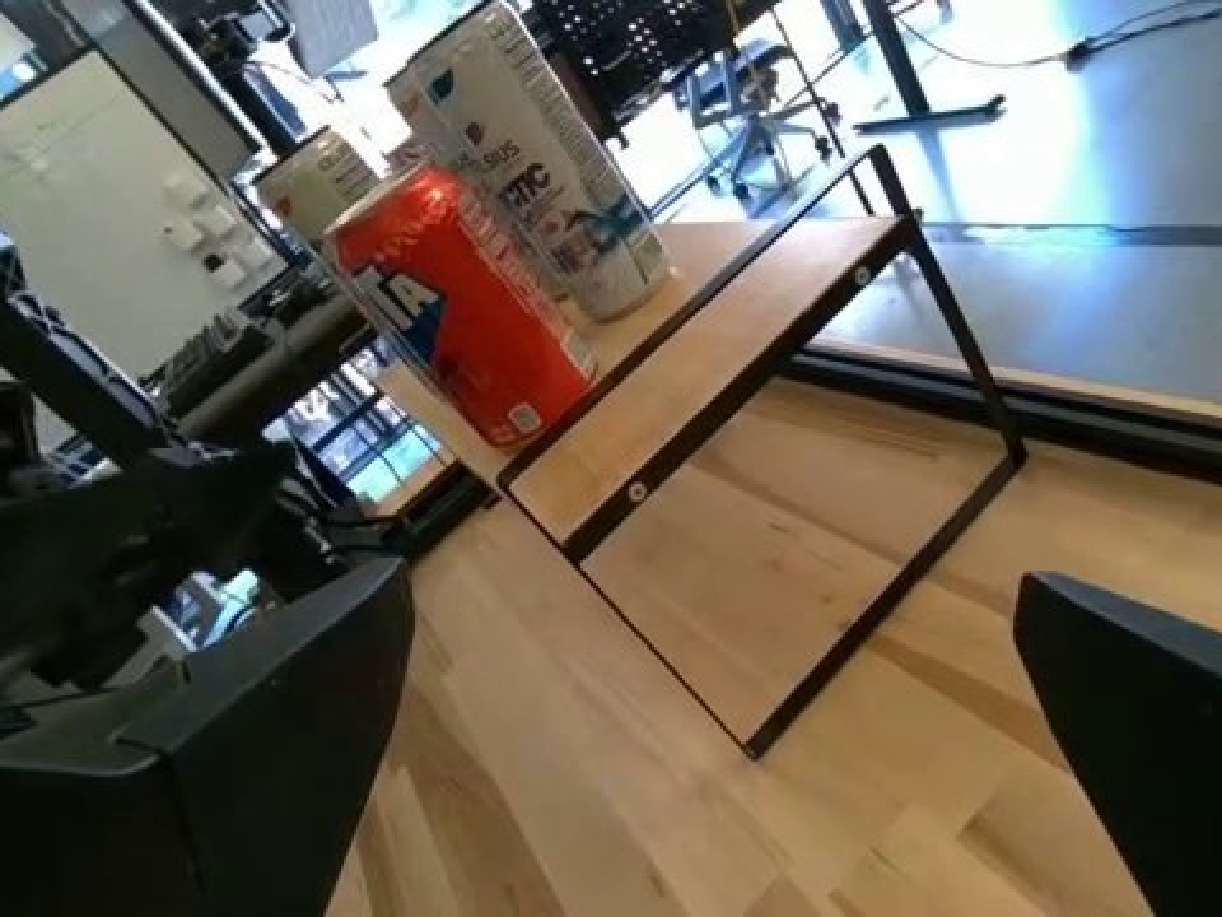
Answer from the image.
Taking its longest dimension, the red can at pixel 418,245 measures about 11.9 centimeters.
Width-wise, the red can at pixel 418,245 comes in at 6.7 centimeters.
